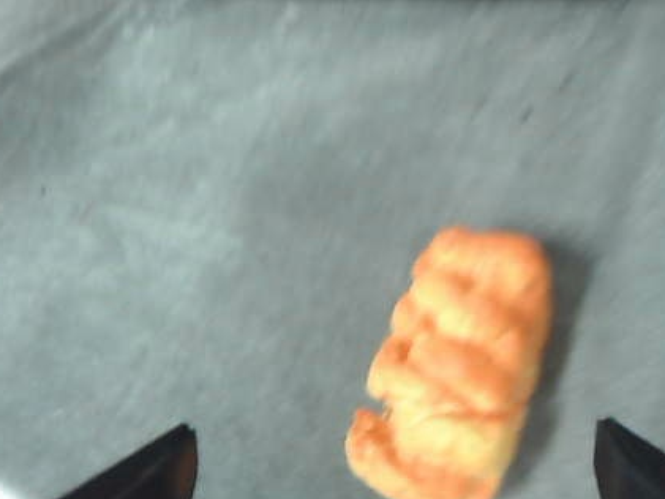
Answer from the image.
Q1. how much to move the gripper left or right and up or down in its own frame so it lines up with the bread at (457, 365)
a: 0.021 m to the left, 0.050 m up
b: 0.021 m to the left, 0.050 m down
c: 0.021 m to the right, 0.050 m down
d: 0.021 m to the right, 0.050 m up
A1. c: 0.021 m to the right, 0.050 m down

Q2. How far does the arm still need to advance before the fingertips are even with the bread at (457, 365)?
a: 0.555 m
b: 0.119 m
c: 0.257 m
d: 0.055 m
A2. b: 0.119 m

